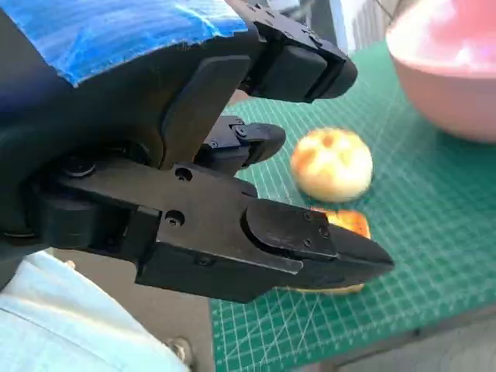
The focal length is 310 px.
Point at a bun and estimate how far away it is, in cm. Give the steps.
Pixel: (332, 163)
Edges: (290, 165), (373, 165)
Apparent size = 373 - 290 = 83 px
Real size: about 7.8 cm
Depth = focal length * real size / apparent size = 310 * 7.8 / 83 = 29.1 cm
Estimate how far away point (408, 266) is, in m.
0.22
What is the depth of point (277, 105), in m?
0.48
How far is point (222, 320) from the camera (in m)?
0.24
